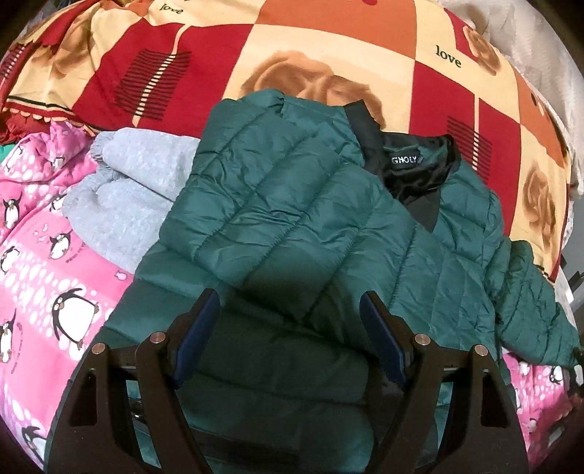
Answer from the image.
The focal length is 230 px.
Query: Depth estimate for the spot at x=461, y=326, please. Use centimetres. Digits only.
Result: 16.4
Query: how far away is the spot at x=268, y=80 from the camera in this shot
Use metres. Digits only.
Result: 0.256
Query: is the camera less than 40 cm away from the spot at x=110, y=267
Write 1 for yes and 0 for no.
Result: 1
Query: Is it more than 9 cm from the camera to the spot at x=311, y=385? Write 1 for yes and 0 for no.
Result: 1
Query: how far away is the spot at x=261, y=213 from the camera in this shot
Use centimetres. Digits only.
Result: 18.0
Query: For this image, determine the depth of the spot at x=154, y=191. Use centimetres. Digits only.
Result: 22.3
